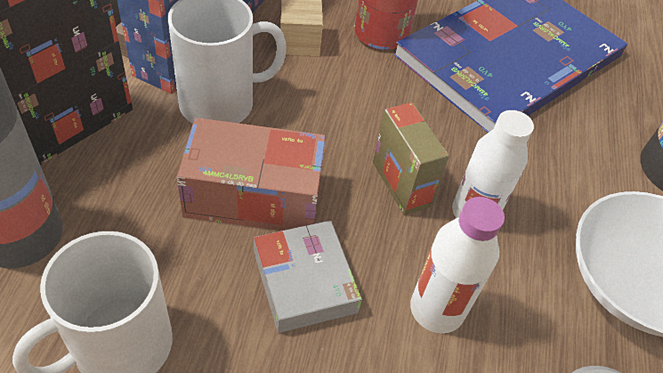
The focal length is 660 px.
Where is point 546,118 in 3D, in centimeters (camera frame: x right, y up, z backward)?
(24.3, 7.6, -75.2)

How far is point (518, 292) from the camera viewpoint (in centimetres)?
61.0

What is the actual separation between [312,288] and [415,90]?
0.302 metres

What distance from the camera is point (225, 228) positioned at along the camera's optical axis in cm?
62.2

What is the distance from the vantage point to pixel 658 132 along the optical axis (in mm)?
698

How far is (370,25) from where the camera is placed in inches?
30.28

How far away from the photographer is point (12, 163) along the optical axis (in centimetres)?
49.0

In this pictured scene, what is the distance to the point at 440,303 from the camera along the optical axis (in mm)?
539

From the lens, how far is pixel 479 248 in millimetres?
485

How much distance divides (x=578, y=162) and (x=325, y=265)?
0.319 m

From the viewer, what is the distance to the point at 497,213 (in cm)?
47.8

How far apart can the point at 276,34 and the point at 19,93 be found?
0.249m

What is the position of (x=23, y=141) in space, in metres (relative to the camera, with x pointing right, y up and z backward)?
(-0.237, 0.035, -0.499)

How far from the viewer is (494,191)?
600 millimetres

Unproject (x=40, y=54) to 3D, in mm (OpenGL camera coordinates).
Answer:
(-253, 115, -566)

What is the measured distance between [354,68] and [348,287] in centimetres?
30.7

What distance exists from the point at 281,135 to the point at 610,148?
372mm
